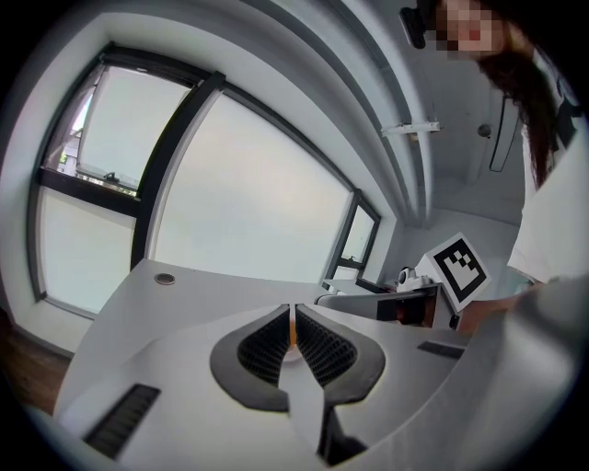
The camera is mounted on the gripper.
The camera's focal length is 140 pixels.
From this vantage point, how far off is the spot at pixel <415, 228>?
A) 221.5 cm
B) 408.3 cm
A
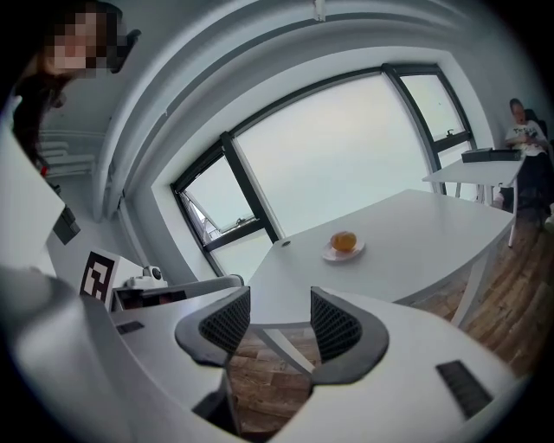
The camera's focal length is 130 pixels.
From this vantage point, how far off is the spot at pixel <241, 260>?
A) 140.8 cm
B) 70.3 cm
A
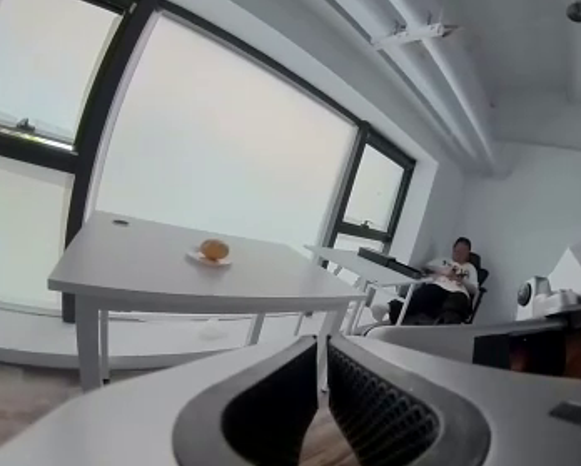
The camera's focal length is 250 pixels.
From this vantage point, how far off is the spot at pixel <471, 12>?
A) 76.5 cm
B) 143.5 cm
B
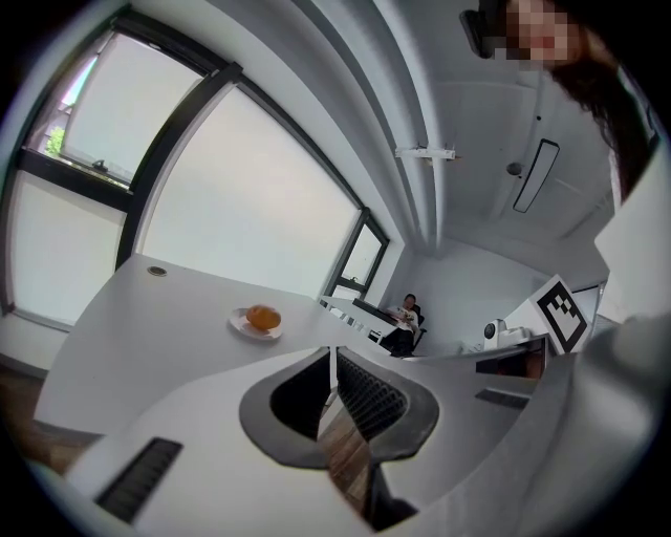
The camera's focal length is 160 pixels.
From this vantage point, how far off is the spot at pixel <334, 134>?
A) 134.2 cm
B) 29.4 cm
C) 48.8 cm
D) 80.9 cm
D
